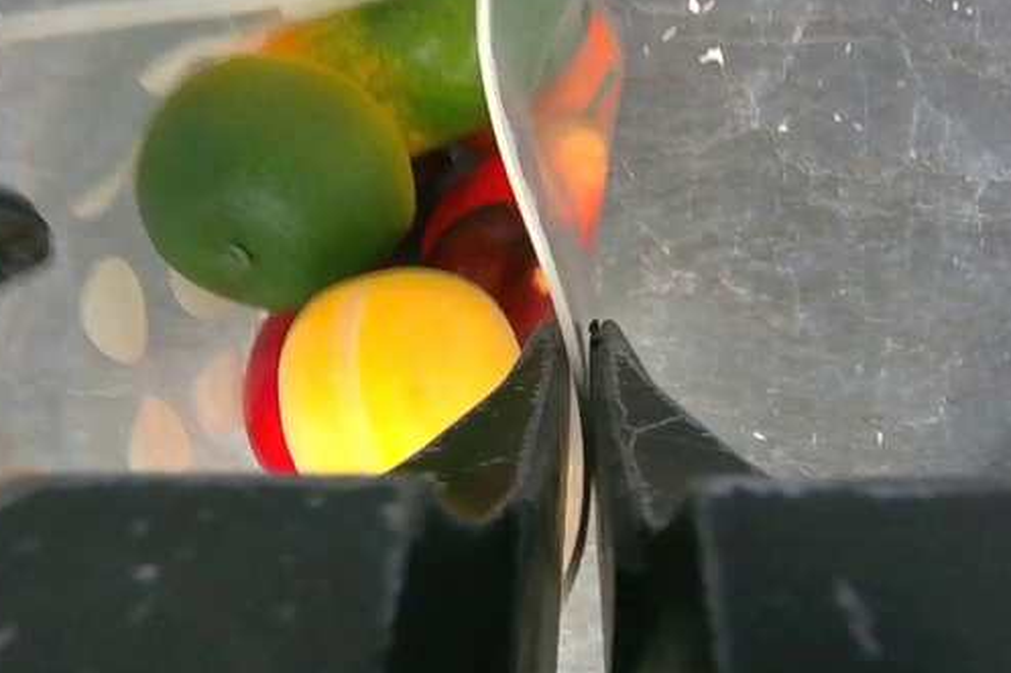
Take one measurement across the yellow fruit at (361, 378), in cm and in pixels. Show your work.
True size ≈ 5.7 cm
Edges: (285, 434), (482, 291)
Apparent size = √((482 - 285)² + (434 - 291)²) = 243 px
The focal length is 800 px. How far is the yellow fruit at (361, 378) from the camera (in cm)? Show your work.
Distance from the camera = focal length × true size / apparent size = 800 × 5.7 / 243 = 18.8 cm
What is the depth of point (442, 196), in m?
0.25
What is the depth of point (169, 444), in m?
0.35
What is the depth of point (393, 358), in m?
0.18
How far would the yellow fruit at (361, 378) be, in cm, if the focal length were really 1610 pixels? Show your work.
Distance from the camera = focal length × true size / apparent size = 1610 × 5.7 / 243 = 37.8 cm
